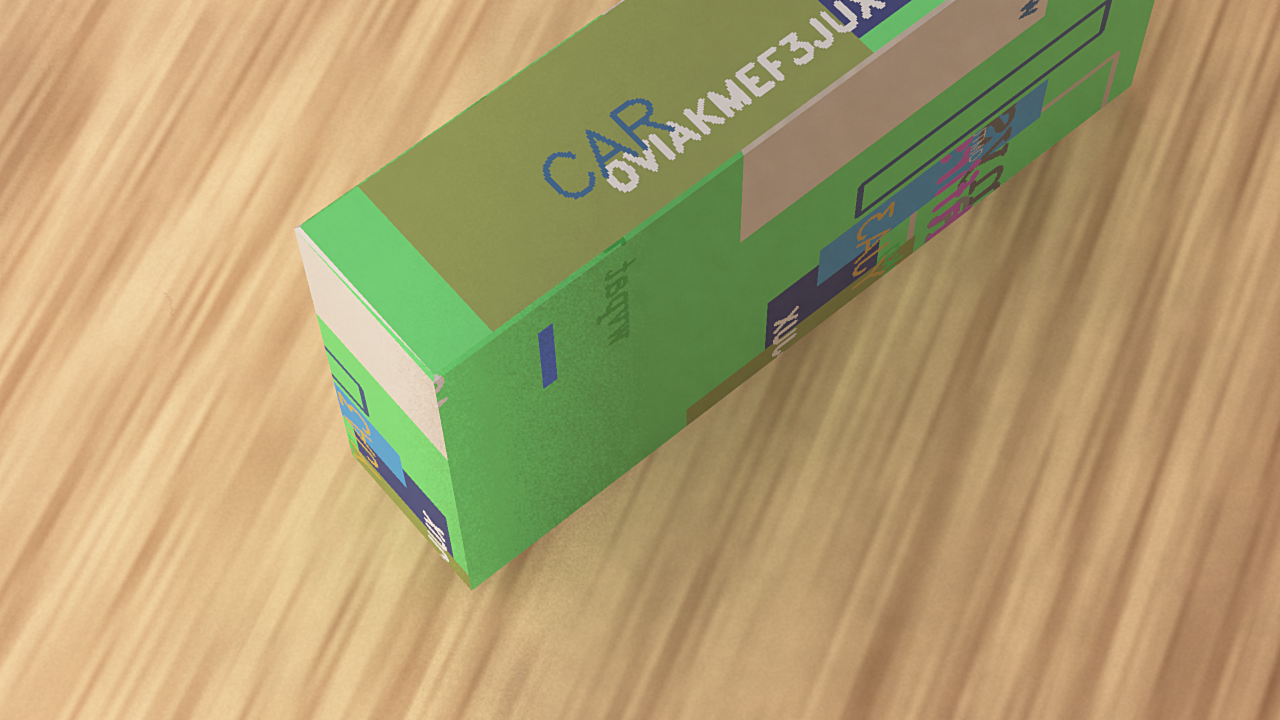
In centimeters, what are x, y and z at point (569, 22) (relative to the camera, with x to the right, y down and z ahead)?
(-1.6, -7.8, 61.0)

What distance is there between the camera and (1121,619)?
0.540 m

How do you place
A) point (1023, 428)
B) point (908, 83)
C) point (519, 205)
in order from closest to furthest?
point (519, 205)
point (908, 83)
point (1023, 428)

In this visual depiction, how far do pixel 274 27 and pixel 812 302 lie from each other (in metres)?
0.147

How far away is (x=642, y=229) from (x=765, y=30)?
1.90 inches

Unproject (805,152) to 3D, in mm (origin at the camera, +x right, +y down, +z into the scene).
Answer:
(31, -39, 499)

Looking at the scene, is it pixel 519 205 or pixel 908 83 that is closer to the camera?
pixel 519 205

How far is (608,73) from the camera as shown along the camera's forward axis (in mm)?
488

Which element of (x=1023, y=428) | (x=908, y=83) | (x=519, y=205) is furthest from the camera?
(x=1023, y=428)

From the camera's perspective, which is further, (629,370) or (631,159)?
(629,370)

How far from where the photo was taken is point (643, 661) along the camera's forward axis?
1.762 feet

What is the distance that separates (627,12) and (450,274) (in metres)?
0.064

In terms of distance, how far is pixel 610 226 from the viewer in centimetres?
47.3

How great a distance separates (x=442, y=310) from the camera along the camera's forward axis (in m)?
0.465

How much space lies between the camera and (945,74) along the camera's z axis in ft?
1.701

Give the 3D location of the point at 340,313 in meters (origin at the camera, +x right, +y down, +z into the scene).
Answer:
(-0.055, -0.009, 0.486)

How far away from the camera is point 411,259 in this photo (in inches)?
18.51

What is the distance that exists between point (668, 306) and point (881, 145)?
55mm

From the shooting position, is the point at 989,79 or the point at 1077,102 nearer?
the point at 989,79

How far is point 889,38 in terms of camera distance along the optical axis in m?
0.491

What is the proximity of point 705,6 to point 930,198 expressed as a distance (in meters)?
0.090

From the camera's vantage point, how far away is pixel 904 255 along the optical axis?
1.893 feet
